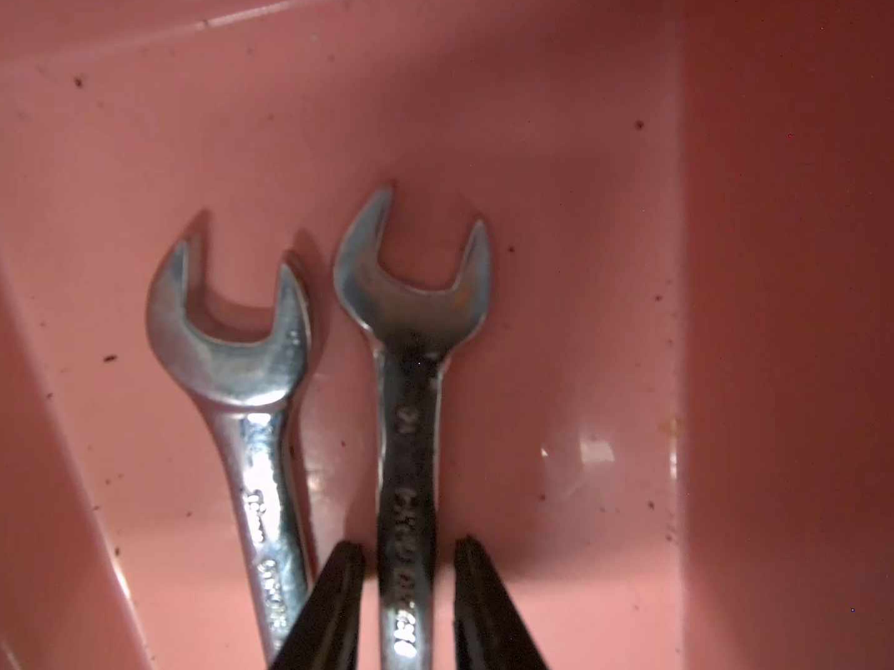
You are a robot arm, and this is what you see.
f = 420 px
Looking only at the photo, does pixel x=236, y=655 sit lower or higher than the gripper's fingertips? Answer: lower
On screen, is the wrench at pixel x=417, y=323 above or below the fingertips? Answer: above
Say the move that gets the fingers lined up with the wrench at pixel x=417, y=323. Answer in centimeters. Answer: 0.3 cm right; 5.2 cm up
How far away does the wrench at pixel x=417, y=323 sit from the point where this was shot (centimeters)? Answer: 8.0 cm
